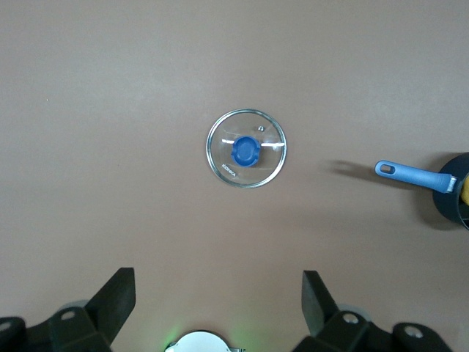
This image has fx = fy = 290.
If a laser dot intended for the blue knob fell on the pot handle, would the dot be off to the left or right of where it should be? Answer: Right
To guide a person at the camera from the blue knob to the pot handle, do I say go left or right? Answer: Right
